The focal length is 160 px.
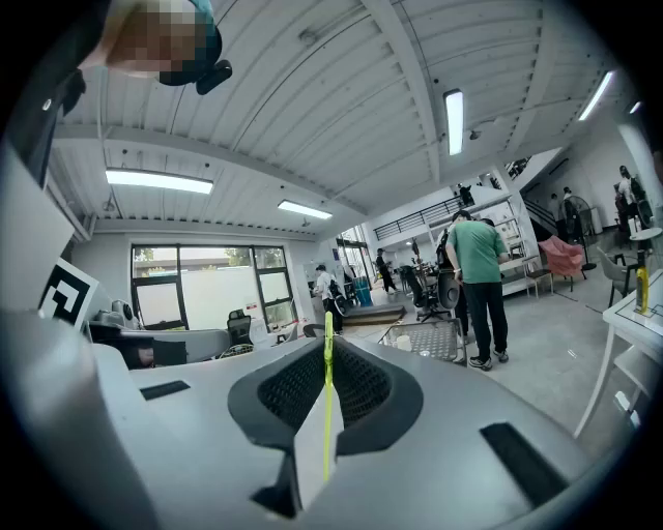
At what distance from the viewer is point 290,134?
4.712ft

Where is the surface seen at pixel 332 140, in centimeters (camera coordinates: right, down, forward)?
(1.2, -153.9, 166.8)

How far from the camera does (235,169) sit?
151.3cm

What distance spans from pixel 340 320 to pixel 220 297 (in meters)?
2.635

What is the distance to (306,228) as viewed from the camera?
173.50 inches

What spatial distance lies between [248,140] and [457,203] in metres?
8.585

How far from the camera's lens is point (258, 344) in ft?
8.360

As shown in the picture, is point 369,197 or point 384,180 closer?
point 384,180

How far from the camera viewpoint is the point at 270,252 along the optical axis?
409.9 cm

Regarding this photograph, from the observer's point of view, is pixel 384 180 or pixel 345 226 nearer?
pixel 384 180

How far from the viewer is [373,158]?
216.5cm

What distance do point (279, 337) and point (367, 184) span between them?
3.175 meters

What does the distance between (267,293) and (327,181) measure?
9.626 ft

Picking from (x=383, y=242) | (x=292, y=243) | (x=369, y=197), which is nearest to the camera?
(x=369, y=197)

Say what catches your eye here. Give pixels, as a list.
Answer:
- star stick (328, 405)

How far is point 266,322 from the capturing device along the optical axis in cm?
350.2

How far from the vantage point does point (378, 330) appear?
2.978 meters

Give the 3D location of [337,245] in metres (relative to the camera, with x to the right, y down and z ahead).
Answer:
(0.235, -0.651, 6.007)
